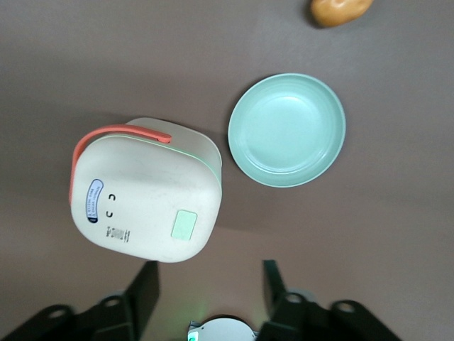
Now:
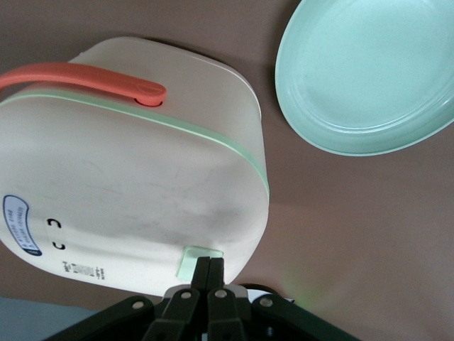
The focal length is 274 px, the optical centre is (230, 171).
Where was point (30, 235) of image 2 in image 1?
[96, 206]
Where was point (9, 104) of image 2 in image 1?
[103, 139]
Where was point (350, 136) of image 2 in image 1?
[277, 174]
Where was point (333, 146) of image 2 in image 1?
[267, 181]
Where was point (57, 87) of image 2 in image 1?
[124, 133]
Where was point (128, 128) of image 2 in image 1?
[155, 149]
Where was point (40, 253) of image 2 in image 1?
[96, 221]
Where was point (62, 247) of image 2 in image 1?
[111, 215]
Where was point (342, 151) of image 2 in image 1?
[274, 184]
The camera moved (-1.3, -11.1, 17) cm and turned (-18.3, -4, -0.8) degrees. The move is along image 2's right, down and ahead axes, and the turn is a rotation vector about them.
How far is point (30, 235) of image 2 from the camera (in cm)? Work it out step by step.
Match in image 1: (96, 206)
Lens distortion: small
With the camera's turn undone = (96, 206) rotated by (18.3, 4, 0.8) degrees = (118, 116)
Disparity in y = 116 - 235 = -119 px
Pixels from centre = 116 - 171 = -55 px
Depth = (focal length · move down - pixels from centre · move ahead) / disparity = (274 · (-11.1) - (-55) · 17) / (-119) = (-3041.4 - (-935)) / (-119) = -2106.4 / (-119) = 17.7 cm
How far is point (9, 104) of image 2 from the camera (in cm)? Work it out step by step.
Match in image 1: (103, 139)
Lens distortion: small
With the camera's turn undone = (103, 139) rotated by (18.3, 4, 0.8) degrees = (116, 44)
Disparity in x = 116 - 9 = 107 px
Pixels from centre = 116 - 230 = -114 px
Depth = (focal length · move right - pixels from centre · move ahead) / disparity = (274 · (-1.3) - (-114) · 17) / 107 = (-356.2 - (-1938)) / 107 = 1581.8 / 107 = 14.8 cm
